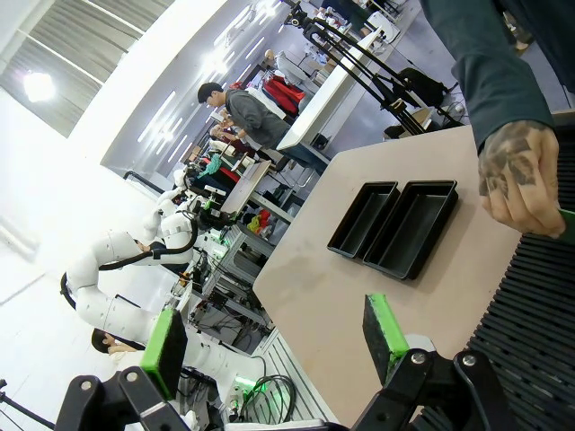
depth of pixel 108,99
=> 3760 mm
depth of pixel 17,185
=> 3367 mm
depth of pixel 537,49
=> 1541 mm
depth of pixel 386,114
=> 3453 mm
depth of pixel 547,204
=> 214 mm
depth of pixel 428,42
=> 3067 mm
